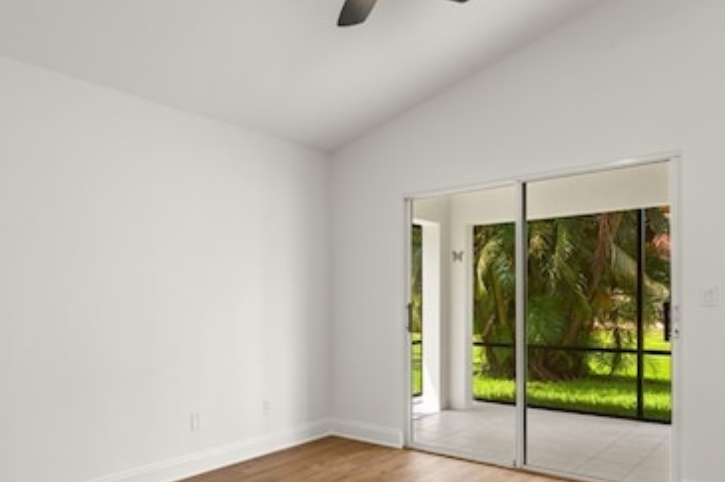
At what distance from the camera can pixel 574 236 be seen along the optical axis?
4654 mm

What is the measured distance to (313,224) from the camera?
5.27 metres

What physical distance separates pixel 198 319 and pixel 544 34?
10.9 ft

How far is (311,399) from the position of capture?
504cm

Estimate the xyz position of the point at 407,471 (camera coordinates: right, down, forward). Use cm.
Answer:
(33, 174, 407)

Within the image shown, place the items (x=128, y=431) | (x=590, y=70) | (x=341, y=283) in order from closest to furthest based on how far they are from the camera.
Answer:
(x=128, y=431) → (x=590, y=70) → (x=341, y=283)

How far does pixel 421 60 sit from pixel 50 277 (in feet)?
9.76

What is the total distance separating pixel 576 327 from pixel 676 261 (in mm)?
1076

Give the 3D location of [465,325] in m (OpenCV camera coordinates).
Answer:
(0.90, 0.78, 5.07)

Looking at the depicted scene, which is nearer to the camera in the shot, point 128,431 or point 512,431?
point 128,431

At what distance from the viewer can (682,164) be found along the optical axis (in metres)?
3.87

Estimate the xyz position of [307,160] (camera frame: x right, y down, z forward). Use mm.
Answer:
(-527, -716, 5273)

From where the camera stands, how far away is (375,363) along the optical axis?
5012 millimetres

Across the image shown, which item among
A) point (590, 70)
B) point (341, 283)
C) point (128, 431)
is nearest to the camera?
point (128, 431)

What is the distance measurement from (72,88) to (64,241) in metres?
0.96

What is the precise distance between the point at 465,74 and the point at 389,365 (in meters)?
2.47

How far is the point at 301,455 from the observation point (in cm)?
445

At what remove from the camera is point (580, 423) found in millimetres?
5397

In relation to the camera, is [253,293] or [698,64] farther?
[253,293]

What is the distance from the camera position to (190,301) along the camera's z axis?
4043 mm

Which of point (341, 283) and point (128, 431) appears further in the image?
point (341, 283)

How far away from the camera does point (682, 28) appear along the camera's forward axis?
3.98 metres

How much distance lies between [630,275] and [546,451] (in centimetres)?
153
